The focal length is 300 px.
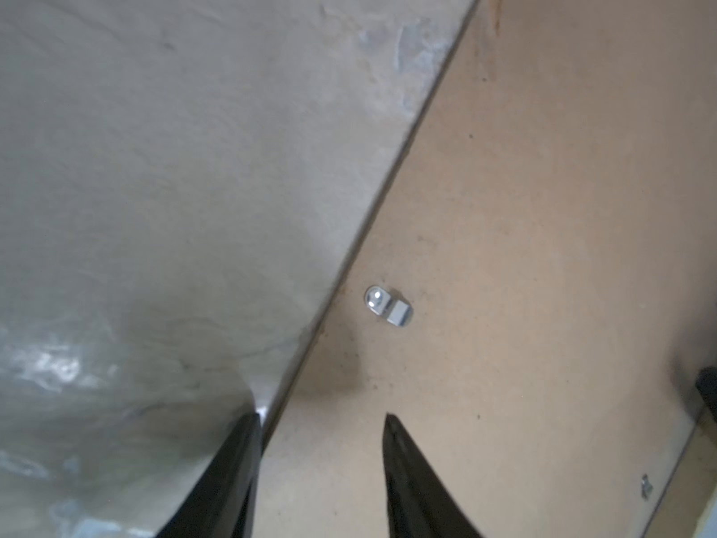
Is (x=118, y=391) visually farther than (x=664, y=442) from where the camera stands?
No

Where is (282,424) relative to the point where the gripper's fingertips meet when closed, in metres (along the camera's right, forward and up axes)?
(-0.013, 0.005, 0.000)

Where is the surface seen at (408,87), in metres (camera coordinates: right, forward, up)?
(0.016, 0.101, 0.057)

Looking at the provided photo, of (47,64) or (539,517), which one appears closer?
(47,64)

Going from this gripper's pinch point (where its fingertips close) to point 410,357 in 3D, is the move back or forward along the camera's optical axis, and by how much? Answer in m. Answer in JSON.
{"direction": "forward", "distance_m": 0.027}

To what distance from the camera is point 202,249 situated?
0.255 feet

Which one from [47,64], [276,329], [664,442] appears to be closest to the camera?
[47,64]

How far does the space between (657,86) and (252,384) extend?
0.23 metres

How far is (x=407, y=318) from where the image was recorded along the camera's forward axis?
11.7 cm

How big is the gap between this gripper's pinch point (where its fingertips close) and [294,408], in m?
0.01

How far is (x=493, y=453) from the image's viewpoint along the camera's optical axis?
0.16 meters

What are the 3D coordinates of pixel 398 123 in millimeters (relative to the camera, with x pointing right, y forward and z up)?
(12, 102, 46)

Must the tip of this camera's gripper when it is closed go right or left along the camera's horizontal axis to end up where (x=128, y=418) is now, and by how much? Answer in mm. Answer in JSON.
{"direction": "left", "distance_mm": 50}

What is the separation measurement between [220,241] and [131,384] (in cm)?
4.3

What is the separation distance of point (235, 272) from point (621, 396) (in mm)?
255

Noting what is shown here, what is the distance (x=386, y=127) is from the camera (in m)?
0.10

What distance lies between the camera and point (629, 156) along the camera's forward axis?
172mm

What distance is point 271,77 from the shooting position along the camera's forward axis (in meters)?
0.08

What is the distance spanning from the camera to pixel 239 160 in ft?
0.26

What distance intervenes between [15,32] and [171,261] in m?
0.05

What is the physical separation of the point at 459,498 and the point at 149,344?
154 millimetres

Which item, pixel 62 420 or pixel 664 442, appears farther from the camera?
pixel 664 442

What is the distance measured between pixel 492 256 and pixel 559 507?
0.563ft

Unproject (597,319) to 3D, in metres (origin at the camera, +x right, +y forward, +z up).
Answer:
(0.131, 0.188, -0.026)

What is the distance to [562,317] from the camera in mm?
170

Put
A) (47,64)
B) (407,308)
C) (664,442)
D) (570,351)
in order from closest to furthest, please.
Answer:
(47,64) < (407,308) < (570,351) < (664,442)

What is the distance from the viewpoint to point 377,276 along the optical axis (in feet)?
0.35
